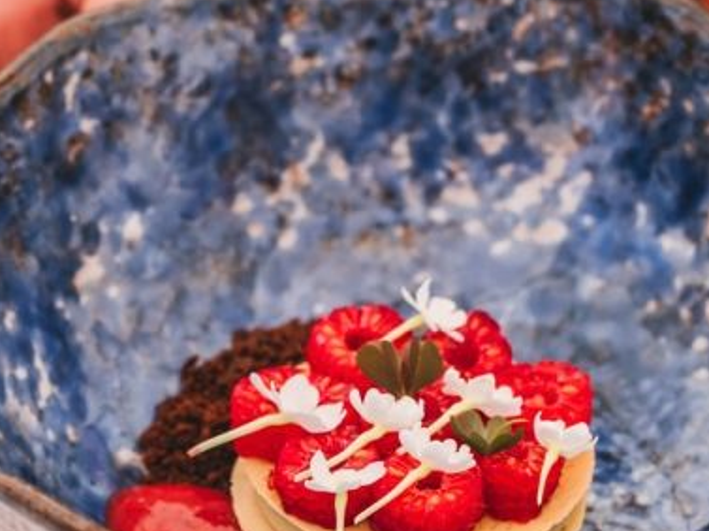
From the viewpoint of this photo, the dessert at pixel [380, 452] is 21.6 in away.
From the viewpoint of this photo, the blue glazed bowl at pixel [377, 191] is 25.5 in away.
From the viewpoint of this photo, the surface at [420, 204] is 25.6 in away.
